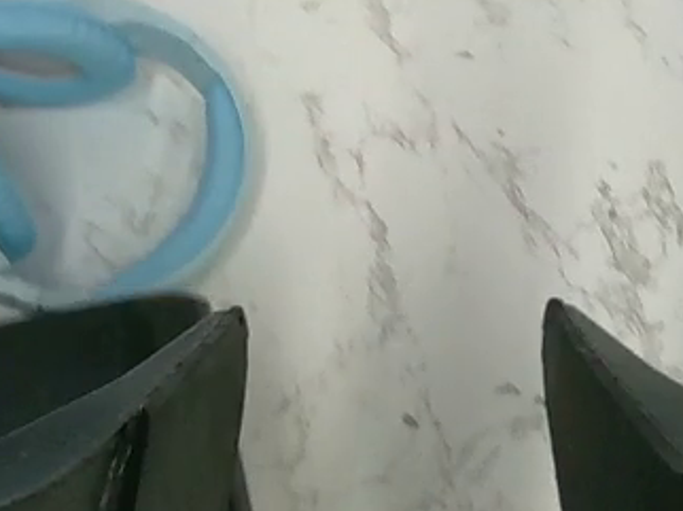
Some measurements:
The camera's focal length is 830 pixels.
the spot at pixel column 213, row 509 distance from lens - 12.7 centimetres
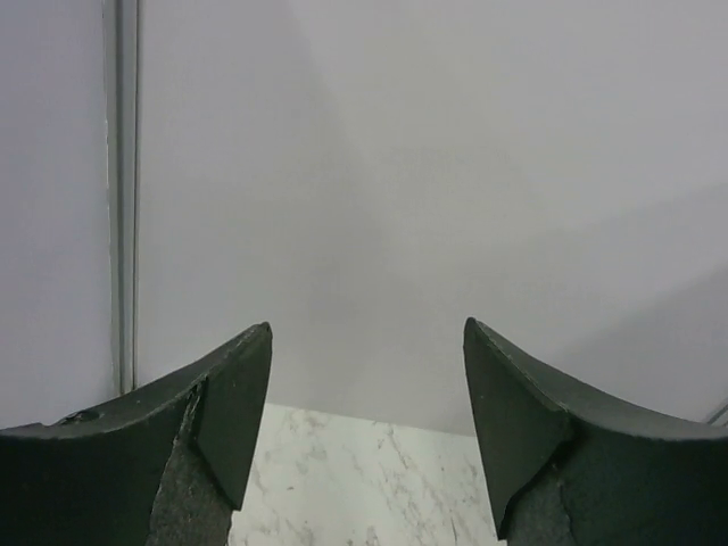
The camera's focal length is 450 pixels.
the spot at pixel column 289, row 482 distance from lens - 76.8 centimetres
